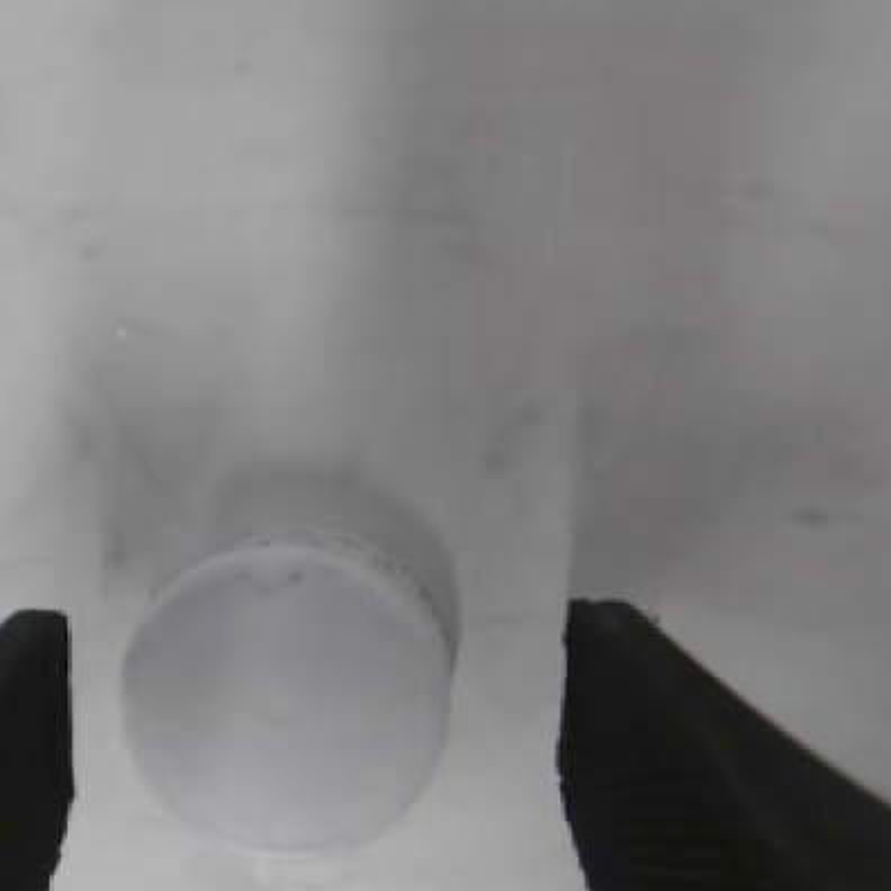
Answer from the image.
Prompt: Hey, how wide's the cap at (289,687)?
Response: Around 4.1cm

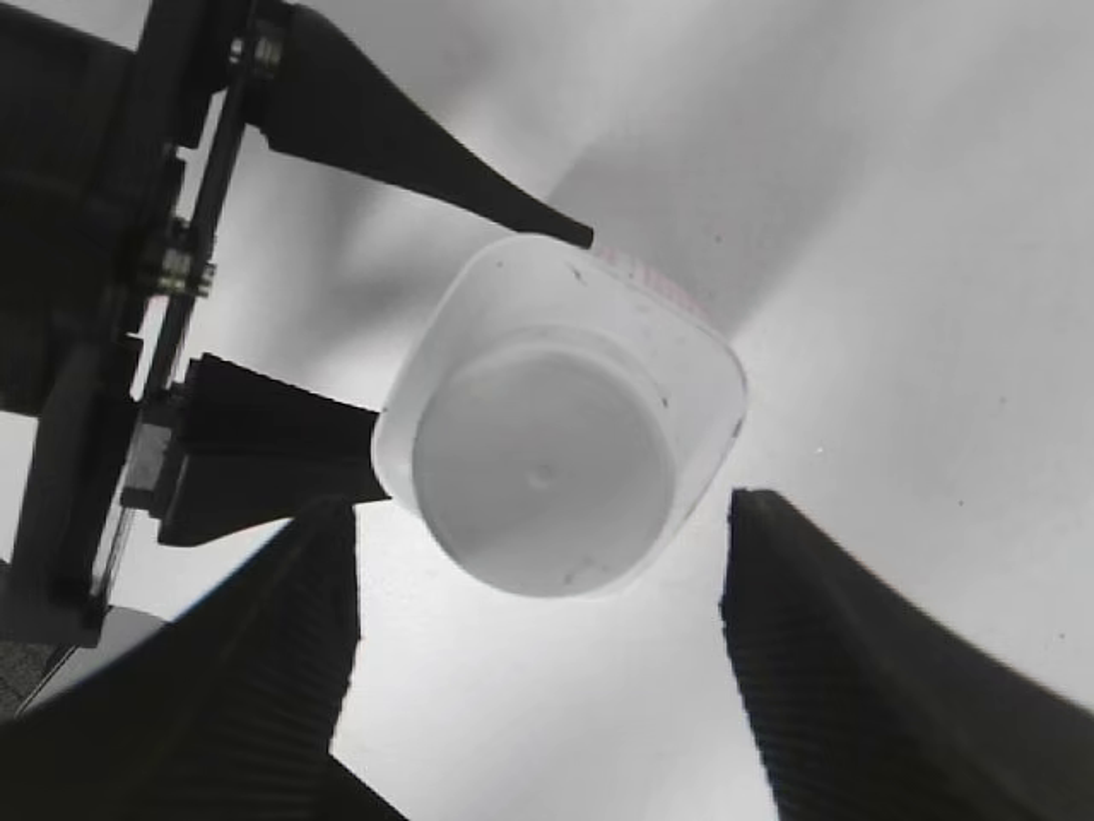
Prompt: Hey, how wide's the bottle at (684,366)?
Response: Around 5.6cm

